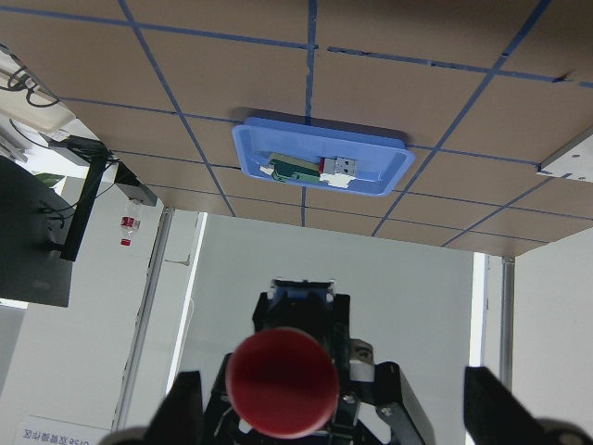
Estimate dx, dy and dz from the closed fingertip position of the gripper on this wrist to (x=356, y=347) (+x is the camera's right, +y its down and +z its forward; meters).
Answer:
(0.018, 0.008, 0.065)

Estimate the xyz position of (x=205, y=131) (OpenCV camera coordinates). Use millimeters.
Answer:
(-185, -182, 857)

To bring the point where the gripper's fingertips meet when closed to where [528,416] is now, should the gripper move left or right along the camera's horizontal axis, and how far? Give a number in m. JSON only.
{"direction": "right", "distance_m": 0.048}

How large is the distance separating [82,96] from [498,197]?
881mm

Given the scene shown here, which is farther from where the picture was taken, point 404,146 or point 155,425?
point 404,146

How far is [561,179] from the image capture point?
828 millimetres

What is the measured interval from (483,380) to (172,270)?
2.629 meters

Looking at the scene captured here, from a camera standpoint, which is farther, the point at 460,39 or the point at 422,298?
the point at 422,298

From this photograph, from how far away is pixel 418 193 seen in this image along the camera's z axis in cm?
101.2

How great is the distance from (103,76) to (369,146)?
1.564 ft

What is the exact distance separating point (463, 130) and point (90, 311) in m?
2.448

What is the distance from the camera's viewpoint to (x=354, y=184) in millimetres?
986

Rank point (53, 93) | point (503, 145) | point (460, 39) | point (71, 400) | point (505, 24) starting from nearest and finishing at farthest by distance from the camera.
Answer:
1. point (505, 24)
2. point (460, 39)
3. point (503, 145)
4. point (53, 93)
5. point (71, 400)

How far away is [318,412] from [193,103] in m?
0.691

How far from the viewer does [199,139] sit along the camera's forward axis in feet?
2.956

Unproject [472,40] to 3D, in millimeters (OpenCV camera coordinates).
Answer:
(205, -215, 508)

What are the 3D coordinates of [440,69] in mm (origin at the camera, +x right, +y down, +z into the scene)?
(187, -202, 567)

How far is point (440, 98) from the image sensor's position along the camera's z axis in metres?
0.633

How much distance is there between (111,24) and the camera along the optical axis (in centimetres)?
57.8

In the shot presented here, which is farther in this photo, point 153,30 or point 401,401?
point 153,30

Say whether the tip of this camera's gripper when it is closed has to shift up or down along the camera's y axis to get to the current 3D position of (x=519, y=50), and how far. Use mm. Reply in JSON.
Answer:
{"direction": "up", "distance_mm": 263}

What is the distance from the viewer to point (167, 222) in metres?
1.483

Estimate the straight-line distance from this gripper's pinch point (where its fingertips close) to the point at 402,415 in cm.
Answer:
8.1

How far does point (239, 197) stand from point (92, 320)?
175.0cm

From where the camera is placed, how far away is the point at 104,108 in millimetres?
826

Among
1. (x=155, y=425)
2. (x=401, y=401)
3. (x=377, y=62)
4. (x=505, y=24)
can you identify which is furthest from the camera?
(x=377, y=62)

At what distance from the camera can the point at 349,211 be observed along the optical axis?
1.230 m
